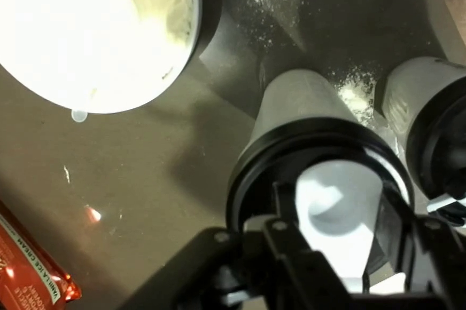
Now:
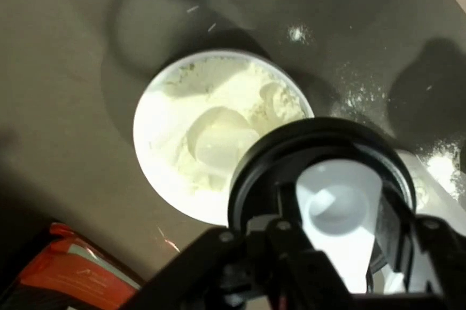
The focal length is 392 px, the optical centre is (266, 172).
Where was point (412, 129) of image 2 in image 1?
[326, 46]
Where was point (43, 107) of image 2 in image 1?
out of view
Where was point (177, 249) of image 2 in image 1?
[37, 157]
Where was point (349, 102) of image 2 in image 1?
out of view
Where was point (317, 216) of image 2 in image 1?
moved
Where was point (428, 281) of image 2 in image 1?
on the gripper
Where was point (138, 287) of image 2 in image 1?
out of view
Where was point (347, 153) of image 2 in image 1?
moved
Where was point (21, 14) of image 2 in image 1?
out of view
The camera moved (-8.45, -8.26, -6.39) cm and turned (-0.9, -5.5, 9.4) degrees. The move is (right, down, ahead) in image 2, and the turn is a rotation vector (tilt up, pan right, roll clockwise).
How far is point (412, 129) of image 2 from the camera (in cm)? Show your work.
Same point in image 1: (326, 46)
Lens distortion: small
Corrected for the turn = (326, 46) rotated by (0.9, 5.5, -9.4) degrees = (343, 26)
Shift in y = 26 − 129 = -103 px
Pixels from centre = 26 − 172 = -146 px
Depth = (focal length × move down − pixels from centre × move ahead) / shift = (392 × (-8.26) − (-146) × (-6.39)) / (-103) = (-3237.92 − 932.94) / (-103) = -4170.86 / (-103) = 40.5 cm
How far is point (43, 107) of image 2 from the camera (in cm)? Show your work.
Same point in image 1: out of view, so can't triangulate
Depth ≈ 40.5 cm
